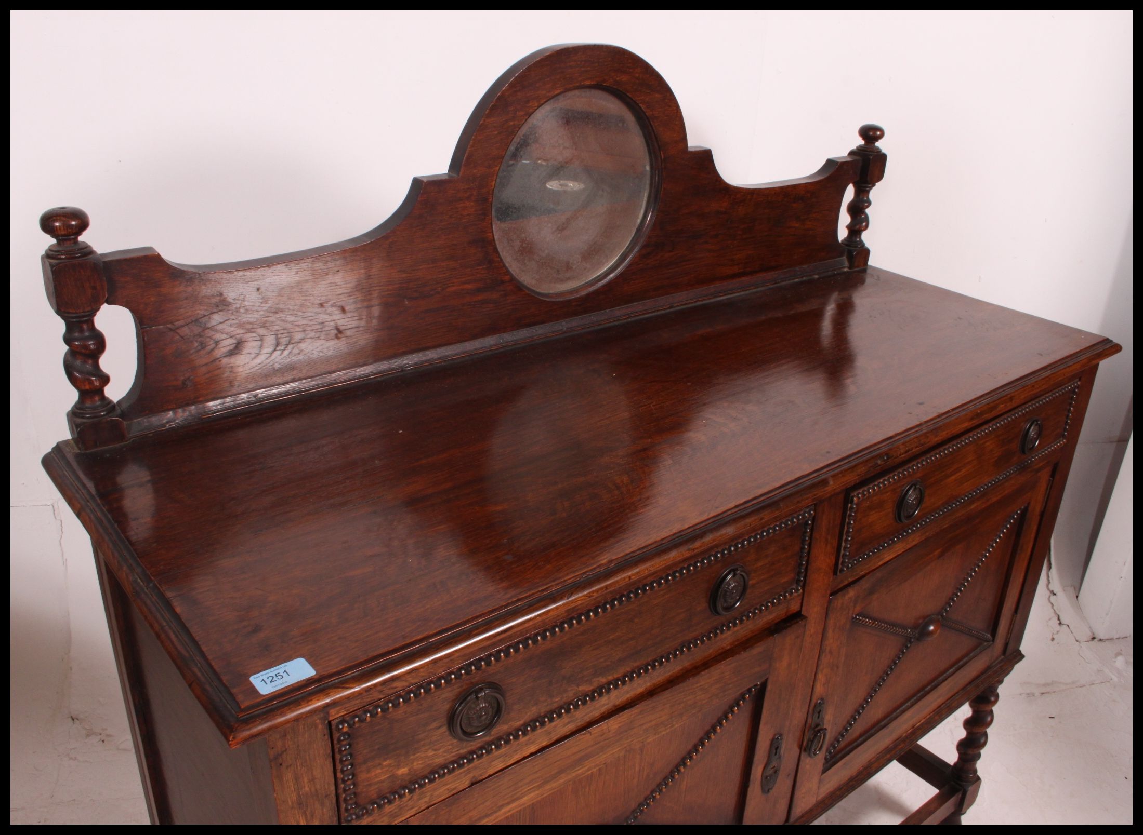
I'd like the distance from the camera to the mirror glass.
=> 1.92 metres
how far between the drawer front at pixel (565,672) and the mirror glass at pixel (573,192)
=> 0.64 metres
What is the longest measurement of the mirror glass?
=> 0.26 metres
